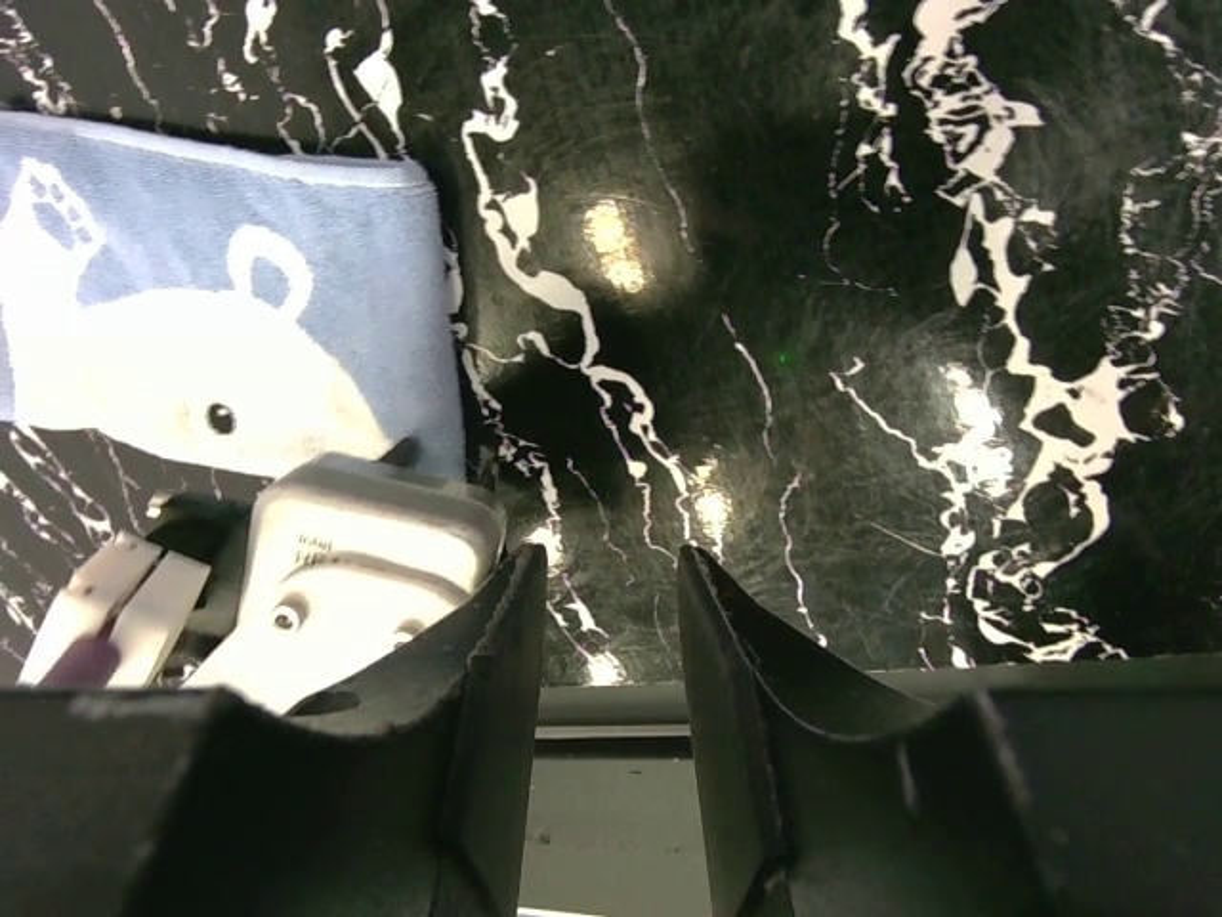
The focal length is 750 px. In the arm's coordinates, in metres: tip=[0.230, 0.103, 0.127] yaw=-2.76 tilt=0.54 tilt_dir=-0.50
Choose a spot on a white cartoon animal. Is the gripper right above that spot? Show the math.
White cartoon animal: at (197, 377)
Where the gripper would land: (741, 375)
Gap right in the image ≈ -0.219 m
Gap up in the image ≈ -0.018 m
Image right, in the arm's axes = (cos(yaw), sin(yaw)) = (cos(-2.76), sin(-2.76)) = (-0.928, -0.372)
Image up, in the arm's axes = (-sin(yaw), cos(yaw)) = (0.372, -0.928)
Move = gap right · image right + gap up · image up = -0.219 · (-0.928, -0.372) + (-0.018) · (0.372, -0.928) = (0.197, 0.098) m
Target = tip + move = (0.230, 0.103) + (0.197, 0.098) = (0.427, 0.201) m
Length of the move = √(0.197² + 0.098²) = 0.220 m
Lined up (within 0.02 m)? 0.220 ≥ 0.02, so no
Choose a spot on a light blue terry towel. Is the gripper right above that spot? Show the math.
Light blue terry towel: at (218, 306)
Where the gripper would land: (741, 375)
Gap right in the image ≈ -0.201 m
Gap up in the image ≈ 0.013 m
Image right, in the arm's axes = (cos(yaw), sin(yaw)) = (cos(-2.76), sin(-2.76)) = (-0.928, -0.372)
Image up, in the arm's axes = (-sin(yaw), cos(yaw)) = (0.372, -0.928)
Move = gap right · image right + gap up · image up = -0.201 · (-0.928, -0.372) + 0.013 · (0.372, -0.928) = (0.191, 0.063) m
Target = tip + move = (0.230, 0.103) + (0.191, 0.063) = (0.421, 0.166) m
Length of the move = √(0.191² + 0.063²) = 0.201 m
Lined up (within 0.02 m)? 0.201 ≥ 0.02, so no
